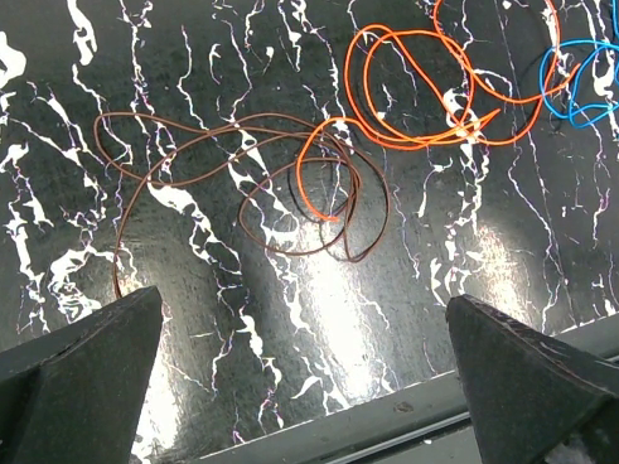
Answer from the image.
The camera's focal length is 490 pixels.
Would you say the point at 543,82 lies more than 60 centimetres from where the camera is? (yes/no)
no
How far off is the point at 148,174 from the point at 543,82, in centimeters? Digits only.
30.4
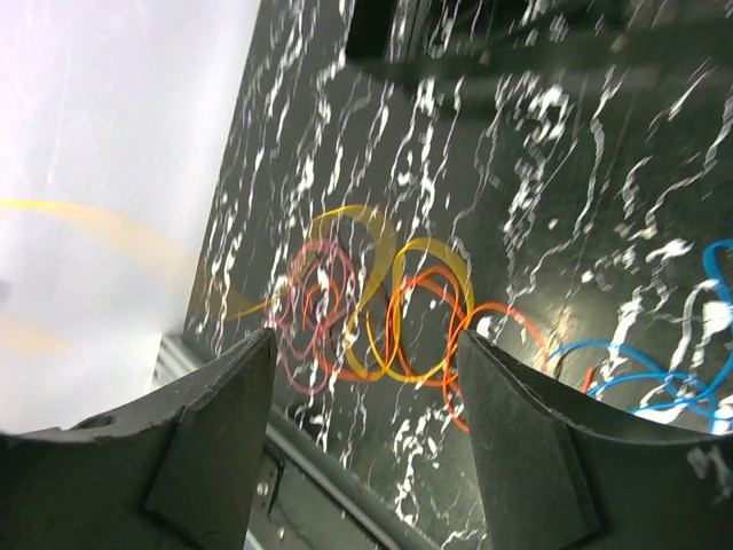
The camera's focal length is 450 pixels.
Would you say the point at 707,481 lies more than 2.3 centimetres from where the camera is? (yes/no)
yes
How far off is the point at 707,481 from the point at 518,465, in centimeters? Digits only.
4.9
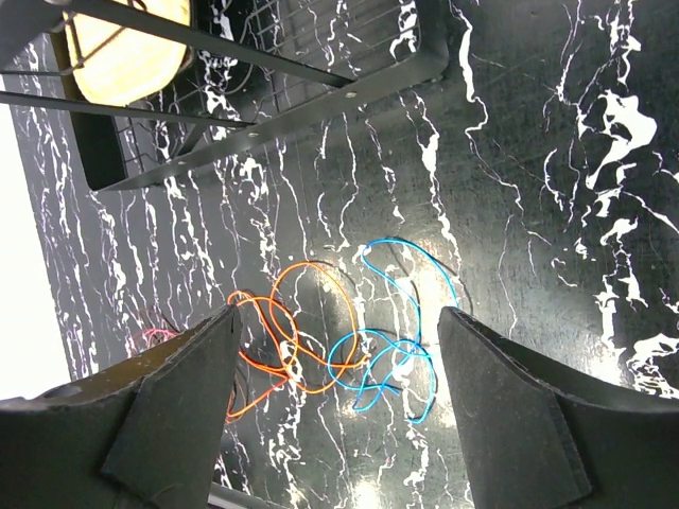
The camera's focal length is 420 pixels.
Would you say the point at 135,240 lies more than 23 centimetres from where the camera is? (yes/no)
yes
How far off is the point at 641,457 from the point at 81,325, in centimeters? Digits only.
78.5
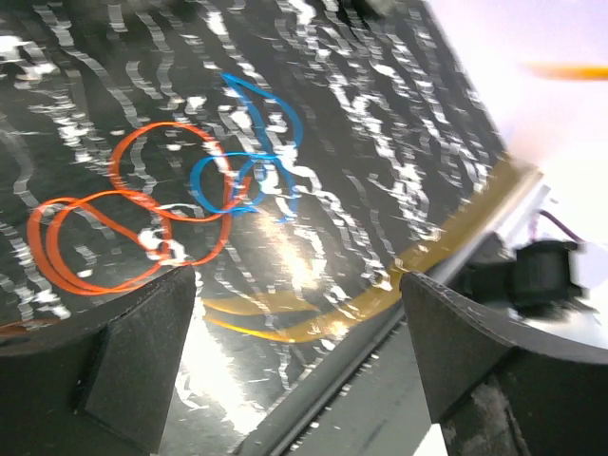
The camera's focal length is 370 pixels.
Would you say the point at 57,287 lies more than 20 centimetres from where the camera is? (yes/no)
yes
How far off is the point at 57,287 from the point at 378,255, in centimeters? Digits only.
32.5
